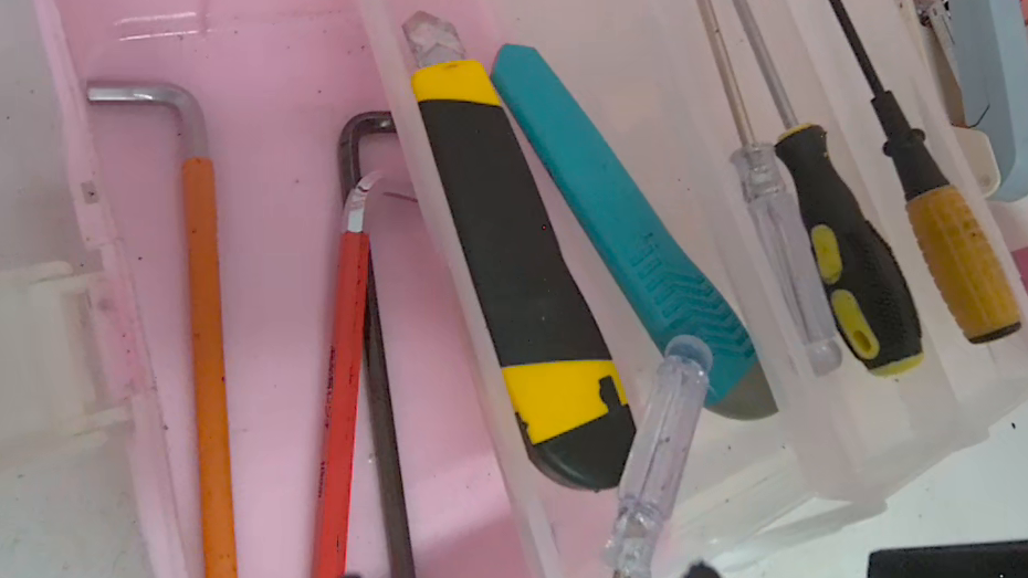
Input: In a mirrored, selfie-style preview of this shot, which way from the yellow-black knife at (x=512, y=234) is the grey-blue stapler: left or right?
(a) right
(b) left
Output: (b)
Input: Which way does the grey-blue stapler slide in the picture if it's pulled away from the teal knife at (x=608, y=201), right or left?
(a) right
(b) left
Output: (a)
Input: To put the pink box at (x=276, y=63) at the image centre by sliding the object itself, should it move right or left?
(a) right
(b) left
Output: (a)
